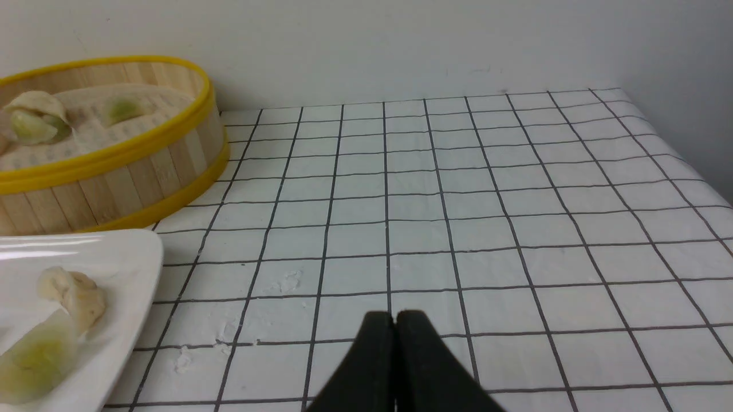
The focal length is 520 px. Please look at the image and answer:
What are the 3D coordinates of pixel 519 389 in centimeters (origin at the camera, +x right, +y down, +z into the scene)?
(7.6, 9.4, 28.0)

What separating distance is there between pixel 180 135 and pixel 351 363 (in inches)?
15.42

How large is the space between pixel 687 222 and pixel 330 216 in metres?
0.272

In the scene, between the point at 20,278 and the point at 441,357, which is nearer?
the point at 441,357

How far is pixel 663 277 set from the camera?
34.4 centimetres

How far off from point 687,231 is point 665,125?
31.7cm

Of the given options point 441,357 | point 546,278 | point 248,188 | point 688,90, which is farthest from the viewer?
point 688,90

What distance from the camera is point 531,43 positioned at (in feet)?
1.892

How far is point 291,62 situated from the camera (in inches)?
23.06

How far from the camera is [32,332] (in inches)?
11.58

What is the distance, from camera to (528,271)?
1.168 feet

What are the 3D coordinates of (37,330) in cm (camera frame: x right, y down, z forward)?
(-19.3, 6.5, 29.6)

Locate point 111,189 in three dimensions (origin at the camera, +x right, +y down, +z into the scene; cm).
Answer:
(-20.5, -2.0, 40.1)

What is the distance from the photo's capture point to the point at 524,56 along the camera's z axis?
0.586 m

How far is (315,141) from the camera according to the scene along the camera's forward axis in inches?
21.17

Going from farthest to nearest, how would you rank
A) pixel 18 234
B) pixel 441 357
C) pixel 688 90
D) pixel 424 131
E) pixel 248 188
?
pixel 688 90, pixel 424 131, pixel 248 188, pixel 18 234, pixel 441 357

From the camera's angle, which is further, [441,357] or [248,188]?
[248,188]

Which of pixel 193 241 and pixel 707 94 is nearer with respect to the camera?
pixel 193 241

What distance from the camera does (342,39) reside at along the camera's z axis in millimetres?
570

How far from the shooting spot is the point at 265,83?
0.602 m

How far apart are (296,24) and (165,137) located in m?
0.215

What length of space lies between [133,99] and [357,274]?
0.351 meters

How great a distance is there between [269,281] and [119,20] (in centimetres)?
37.3
